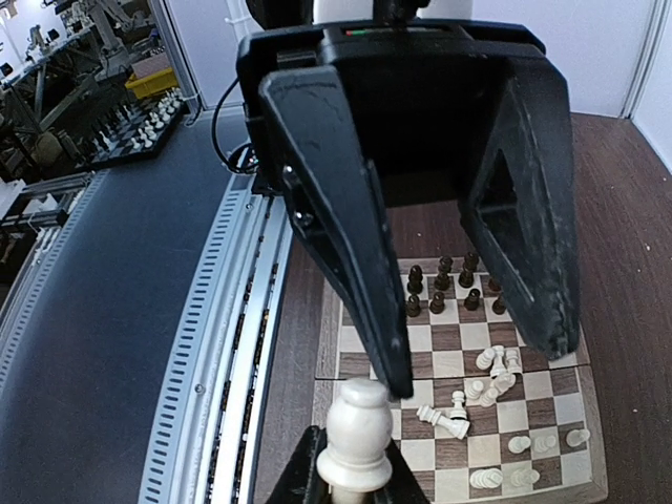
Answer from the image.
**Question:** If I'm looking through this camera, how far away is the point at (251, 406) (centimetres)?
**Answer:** 34.7 centimetres

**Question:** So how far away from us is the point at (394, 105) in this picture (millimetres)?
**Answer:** 92 millimetres

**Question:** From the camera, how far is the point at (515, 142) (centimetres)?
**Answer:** 8.0 centimetres

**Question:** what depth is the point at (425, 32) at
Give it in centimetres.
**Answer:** 8.8 centimetres

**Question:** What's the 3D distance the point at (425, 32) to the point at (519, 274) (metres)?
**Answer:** 0.073 metres

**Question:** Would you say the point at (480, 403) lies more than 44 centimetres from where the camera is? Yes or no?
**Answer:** no

